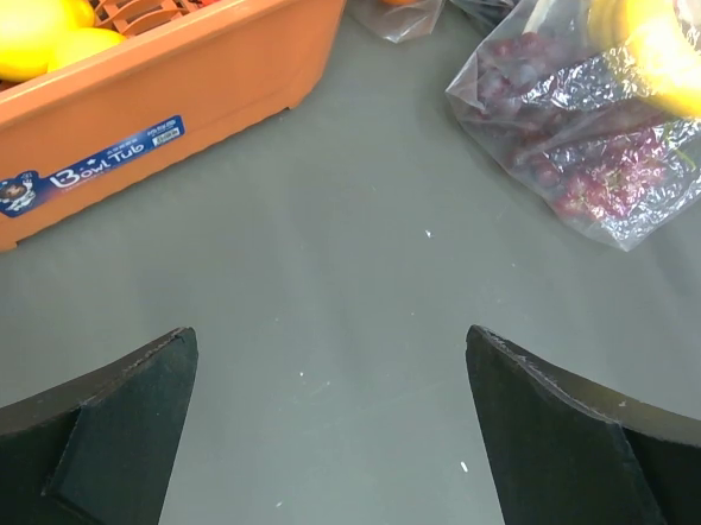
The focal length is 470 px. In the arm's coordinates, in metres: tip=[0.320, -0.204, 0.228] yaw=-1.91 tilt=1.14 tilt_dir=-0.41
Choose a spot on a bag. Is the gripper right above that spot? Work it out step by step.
Bag: at (398, 17)
Spot straight below the gripper: (290, 377)
Error right in the picture ≈ 0.085 m
Error up in the picture ≈ 0.309 m
Picture right, in the arm's axes = (cos(yaw), sin(yaw)) = (cos(-1.91), sin(-1.91)) = (-0.333, -0.943)
Picture up, in the arm's axes = (-sin(yaw), cos(yaw)) = (0.943, -0.333)
Move = error right × picture right + error up × picture up = 0.085 × (-0.333, -0.943) + 0.309 × (0.943, -0.333) = (0.263, -0.183) m
Target = tip + move = (0.320, -0.204) + (0.263, -0.183) = (0.583, -0.387) m
Distance to move = √(0.263² + (-0.183)²) = 0.320 m
Lined up (within 0.02 m)? 0.320 ≥ 0.02, so no
